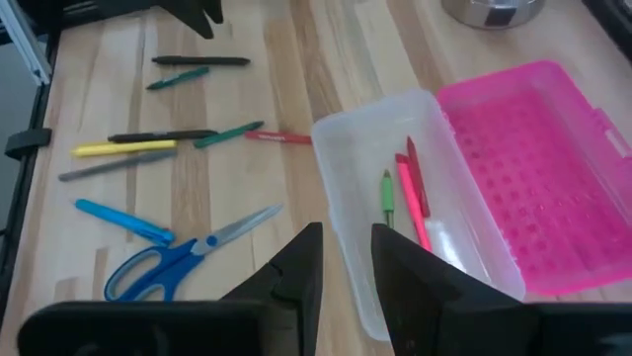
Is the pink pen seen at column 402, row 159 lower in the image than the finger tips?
no
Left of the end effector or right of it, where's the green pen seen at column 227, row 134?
left
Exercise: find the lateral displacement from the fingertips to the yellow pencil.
left: 28.9 cm
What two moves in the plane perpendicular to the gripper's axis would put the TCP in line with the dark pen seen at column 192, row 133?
left: 16.3 cm / down: 2.7 cm
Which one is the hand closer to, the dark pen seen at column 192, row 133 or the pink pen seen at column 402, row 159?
the pink pen
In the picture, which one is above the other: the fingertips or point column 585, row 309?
the fingertips
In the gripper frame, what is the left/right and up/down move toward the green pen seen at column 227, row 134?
left: 11.8 cm / down: 2.7 cm
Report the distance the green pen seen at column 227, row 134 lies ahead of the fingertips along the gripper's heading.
28.1 cm
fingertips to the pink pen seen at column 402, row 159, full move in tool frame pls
right: 7.7 cm / down: 4.0 cm / forward: 22.2 cm
